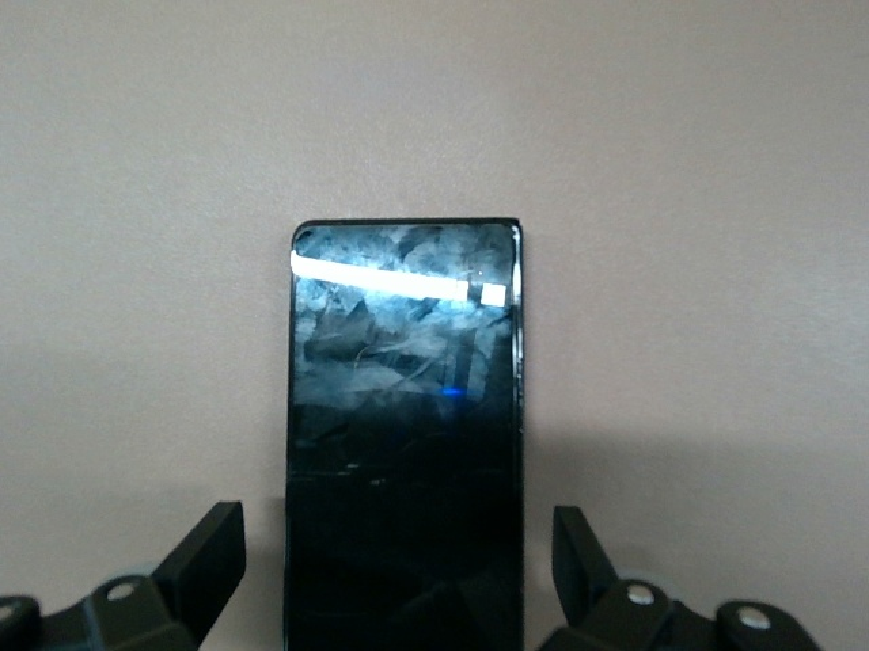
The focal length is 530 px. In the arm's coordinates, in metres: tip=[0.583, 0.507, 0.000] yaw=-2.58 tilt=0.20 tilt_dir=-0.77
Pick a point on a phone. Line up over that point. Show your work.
Phone: at (405, 427)
Spot straight below the gripper: (403, 518)
Error right in the picture ≈ 0.001 m
Error up in the picture ≈ 0.029 m
Picture right, in the arm's axes = (cos(yaw), sin(yaw)) = (cos(-2.58), sin(-2.58)) = (-0.846, -0.533)
Picture up, in the arm's axes = (-sin(yaw), cos(yaw)) = (0.533, -0.846)
Move = error right · picture right + error up · picture up = 0.001 · (-0.846, -0.533) + 0.029 · (0.533, -0.846) = (0.015, -0.025) m
New position = tip + move = (0.583, 0.507) + (0.015, -0.025) = (0.598, 0.482) m
Length of the move = √(0.015² + (-0.025)²) = 0.029 m
Lined up before moving (within 0.02 m)? 0.029 ≥ 0.02, so no
